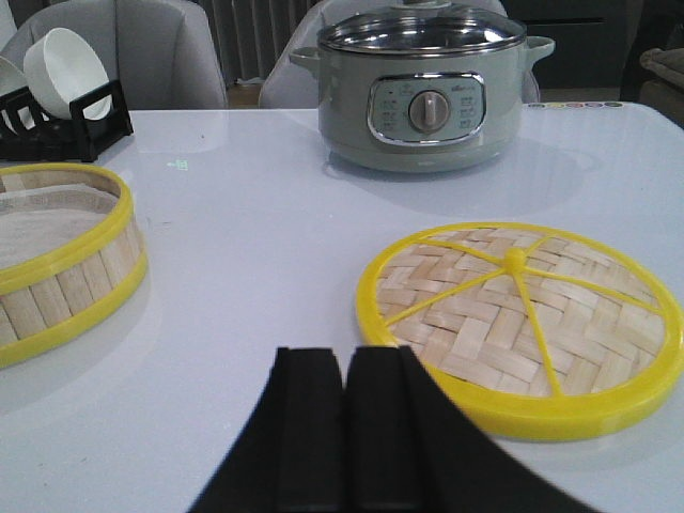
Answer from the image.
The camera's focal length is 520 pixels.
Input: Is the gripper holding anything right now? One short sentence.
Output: No, the gripper doesn't appear to be holding anything.
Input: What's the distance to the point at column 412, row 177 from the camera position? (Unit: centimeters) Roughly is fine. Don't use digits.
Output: Sixty-one centimetres.
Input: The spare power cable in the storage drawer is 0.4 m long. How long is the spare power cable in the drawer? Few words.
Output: 0.4 m
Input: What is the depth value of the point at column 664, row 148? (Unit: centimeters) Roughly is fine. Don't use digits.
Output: Sixty-five centimetres.
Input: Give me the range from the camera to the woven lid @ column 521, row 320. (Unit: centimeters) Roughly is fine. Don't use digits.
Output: Thirty-three centimetres.
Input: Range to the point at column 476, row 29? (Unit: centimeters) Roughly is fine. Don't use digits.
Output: Sixty-one centimetres.
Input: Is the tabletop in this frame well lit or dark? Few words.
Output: Well lit
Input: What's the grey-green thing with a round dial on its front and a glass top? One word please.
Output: Cooker
